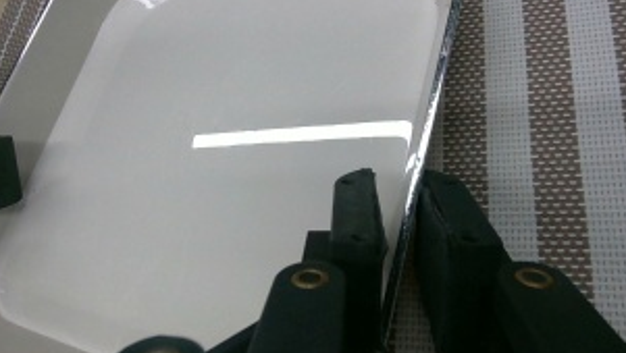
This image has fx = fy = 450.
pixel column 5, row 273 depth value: 15.1cm
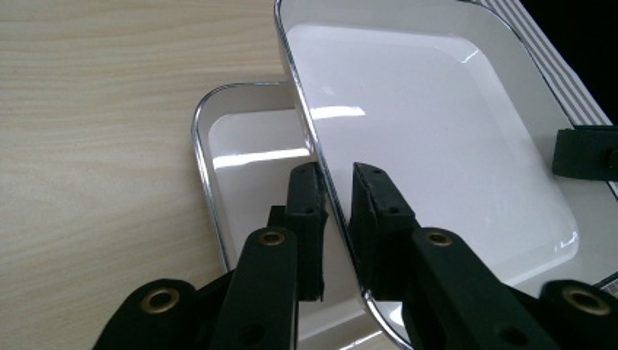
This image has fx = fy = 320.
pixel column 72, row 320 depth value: 13.5cm
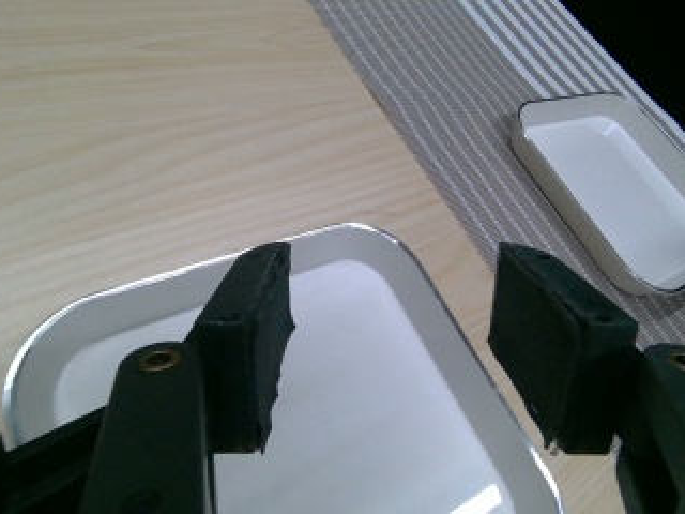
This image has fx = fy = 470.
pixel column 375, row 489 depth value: 17.2cm
